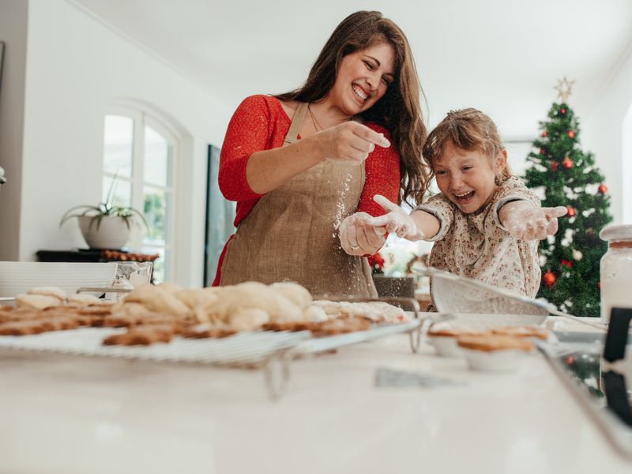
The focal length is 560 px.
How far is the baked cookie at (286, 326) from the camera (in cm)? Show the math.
Opposite edges: (262, 328), (315, 326)
True size ≈ 4.8 cm
Size in pixels = sqrt((315 - 262)^2 + (328 - 326)^2) = 53 px
Depth = focal length * true size / size in pixels = 560 * 4.8 / 53 = 50.7 cm
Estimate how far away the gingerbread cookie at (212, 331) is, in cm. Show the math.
Opposite edges: (181, 332), (237, 332)
True size ≈ 4.8 cm
Size in pixels = 237 - 181 = 56 px
Depth = focal length * true size / size in pixels = 560 * 4.8 / 56 = 48.0 cm
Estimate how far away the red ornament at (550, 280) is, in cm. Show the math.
Opposite edges: (549, 270), (549, 288)
True size ≈ 12.1 cm
Size in pixels = 288 - 270 = 18 px
Depth = focal length * true size / size in pixels = 560 * 12.1 / 18 = 376.4 cm
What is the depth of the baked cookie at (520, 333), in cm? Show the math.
Opposite edges: (491, 329), (549, 335)
True size ≈ 6.0 cm
Size in pixels = sqrt((549 - 491)^2 + (335 - 329)^2) = 58 px
Depth = focal length * true size / size in pixels = 560 * 6.0 / 58 = 57.9 cm
